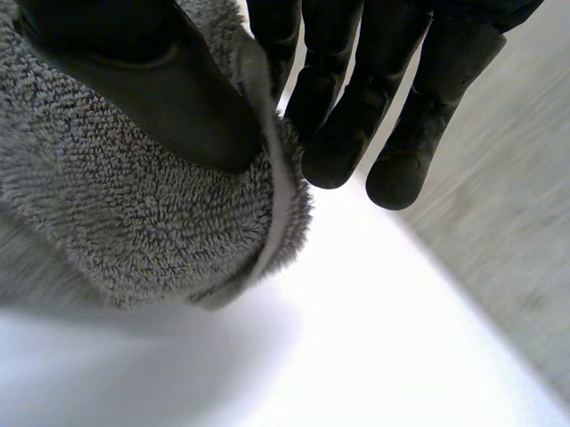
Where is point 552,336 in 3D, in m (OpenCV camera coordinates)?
(0.393, 0.183, 0.504)

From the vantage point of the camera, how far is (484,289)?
0.56 m

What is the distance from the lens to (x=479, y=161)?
1.892ft

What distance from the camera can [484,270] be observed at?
1.844 feet

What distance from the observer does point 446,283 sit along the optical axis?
0.56 metres

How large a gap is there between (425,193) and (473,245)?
0.12m

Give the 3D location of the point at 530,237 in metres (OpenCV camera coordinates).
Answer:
(0.377, 0.042, 0.527)

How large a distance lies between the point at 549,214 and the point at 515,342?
19.9 centimetres

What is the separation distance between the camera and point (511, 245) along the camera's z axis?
0.54m

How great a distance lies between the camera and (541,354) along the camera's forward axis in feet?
1.68

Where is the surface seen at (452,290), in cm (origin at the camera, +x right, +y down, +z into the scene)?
(27.4, 12.8, 55.9)

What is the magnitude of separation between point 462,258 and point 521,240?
3.50 inches

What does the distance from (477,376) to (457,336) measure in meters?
0.05

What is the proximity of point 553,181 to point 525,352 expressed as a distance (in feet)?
0.85

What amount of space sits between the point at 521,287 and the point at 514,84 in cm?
32.0

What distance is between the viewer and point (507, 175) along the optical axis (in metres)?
0.55

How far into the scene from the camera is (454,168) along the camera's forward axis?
0.60 metres

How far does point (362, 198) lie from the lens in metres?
0.60
